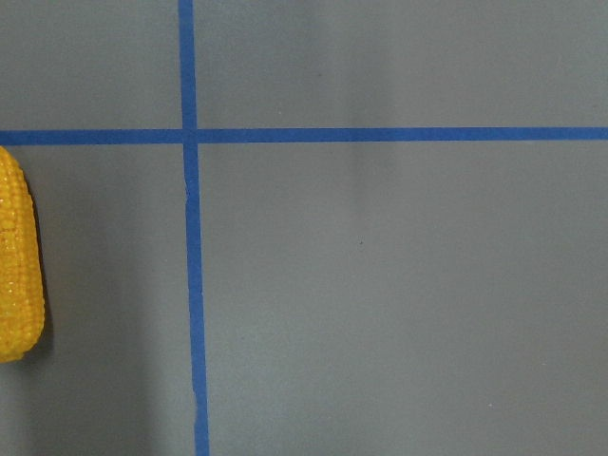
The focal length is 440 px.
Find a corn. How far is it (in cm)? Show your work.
Pixel: (22, 301)
Opposite edges: (22, 171), (22, 356)
Size in the image = 356 - 171 = 185 px
Actual size ≈ 11.6 cm
Distance from the camera = focal length · actual size / size in the image = 440 · 11.6 / 185 = 27.6 cm
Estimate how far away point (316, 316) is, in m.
0.327
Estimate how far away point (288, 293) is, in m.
0.323
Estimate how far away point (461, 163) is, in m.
0.335
